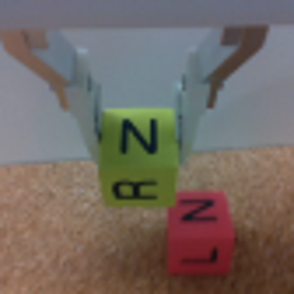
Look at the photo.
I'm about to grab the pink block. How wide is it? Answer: roughly 3.1 centimetres
